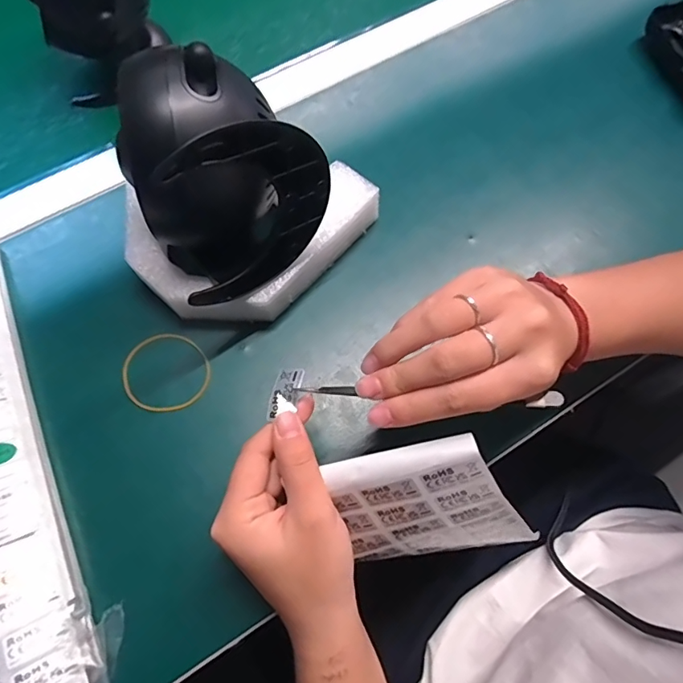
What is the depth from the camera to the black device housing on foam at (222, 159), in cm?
28.8
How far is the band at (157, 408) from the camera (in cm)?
34.2
